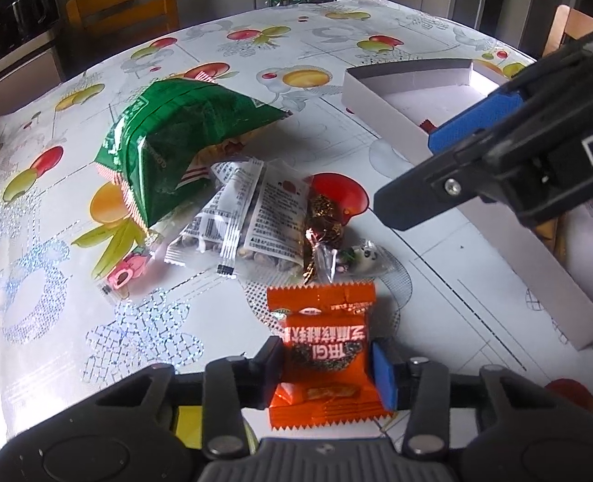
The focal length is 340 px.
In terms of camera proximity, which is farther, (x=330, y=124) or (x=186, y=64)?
(x=186, y=64)

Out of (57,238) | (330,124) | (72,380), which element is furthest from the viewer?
(330,124)

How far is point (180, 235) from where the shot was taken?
0.193 meters

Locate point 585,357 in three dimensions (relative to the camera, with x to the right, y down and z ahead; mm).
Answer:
(180, 70, 145)

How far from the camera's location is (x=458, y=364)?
15.7 cm

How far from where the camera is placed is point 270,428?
0.460ft

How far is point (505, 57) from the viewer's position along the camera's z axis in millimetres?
406

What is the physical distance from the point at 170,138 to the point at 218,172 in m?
0.041

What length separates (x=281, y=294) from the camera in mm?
152

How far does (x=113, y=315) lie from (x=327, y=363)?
13.7 centimetres

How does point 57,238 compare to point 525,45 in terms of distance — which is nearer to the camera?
point 57,238

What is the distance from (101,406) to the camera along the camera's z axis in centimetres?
6.2

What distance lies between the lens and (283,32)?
487 mm

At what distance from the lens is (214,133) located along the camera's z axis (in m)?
0.222

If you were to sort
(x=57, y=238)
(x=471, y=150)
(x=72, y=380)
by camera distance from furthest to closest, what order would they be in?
(x=57, y=238)
(x=72, y=380)
(x=471, y=150)

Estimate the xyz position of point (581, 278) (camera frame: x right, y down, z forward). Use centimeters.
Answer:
(20.6, 2.4, 18.1)

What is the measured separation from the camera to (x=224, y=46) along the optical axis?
1.506 ft

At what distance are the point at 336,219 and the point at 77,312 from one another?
0.183 meters

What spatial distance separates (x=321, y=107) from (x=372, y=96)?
0.071 metres

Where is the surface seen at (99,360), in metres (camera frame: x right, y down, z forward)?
(-0.119, 0.068, 0.168)

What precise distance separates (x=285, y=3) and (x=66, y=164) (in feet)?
4.434

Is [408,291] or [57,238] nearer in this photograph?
[408,291]

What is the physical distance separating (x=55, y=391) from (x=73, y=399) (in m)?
0.017
